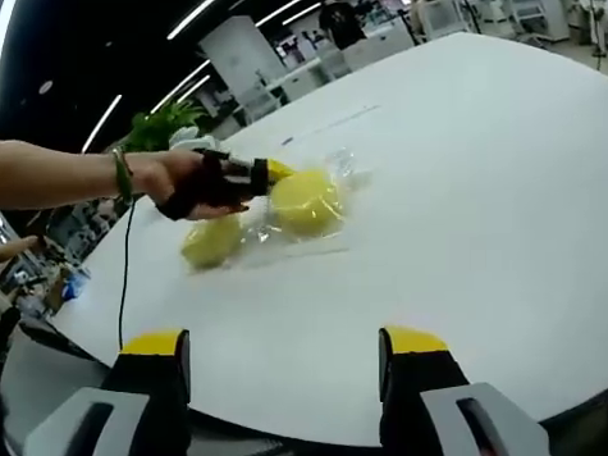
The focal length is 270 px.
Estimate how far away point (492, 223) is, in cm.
17.2
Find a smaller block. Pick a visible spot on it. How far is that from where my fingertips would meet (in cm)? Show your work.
Where the fingertips would meet: pixel (305, 324), depth: about 12.8 cm
Smaller block: pixel (210, 244), depth: about 37.4 cm
Forward = object depth - fingertip depth = 37.4 - 12.8 = 24.6 cm
Right of the fingertips: about -11.4 cm
Down from the fingertips: about -1.2 cm
Distance = sqrt(forward^2 + right^2 + down^2) = sqrt(24.6^2 + (-11.4)^2 + (-1.2)^2) = 27.1 cm
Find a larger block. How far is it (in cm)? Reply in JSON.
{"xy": [307, 201], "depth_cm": 30.3}
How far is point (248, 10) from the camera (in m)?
4.492
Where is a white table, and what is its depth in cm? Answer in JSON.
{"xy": [512, 205], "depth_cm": 16.8}
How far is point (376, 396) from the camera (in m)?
0.133
